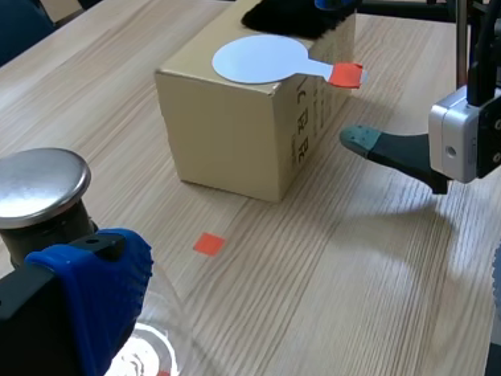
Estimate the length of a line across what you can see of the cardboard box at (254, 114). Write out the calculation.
Real span ≈ 12.8 cm
Edges: (191, 40), (300, 168)
Apparent span = √((300 - 191)² + (168 - 40)²) = 168 px
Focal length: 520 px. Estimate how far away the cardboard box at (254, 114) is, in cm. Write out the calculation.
Distance = focal length × real span / apparent span = 520 × 12.8 / 168 = 39.6 cm
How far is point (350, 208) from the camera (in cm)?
40.2
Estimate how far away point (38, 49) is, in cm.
63.1
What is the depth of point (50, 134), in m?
0.501
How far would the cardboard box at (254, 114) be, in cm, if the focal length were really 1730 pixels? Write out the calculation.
Distance = focal length × real span / apparent span = 1730 × 12.8 / 168 = 131.8 cm
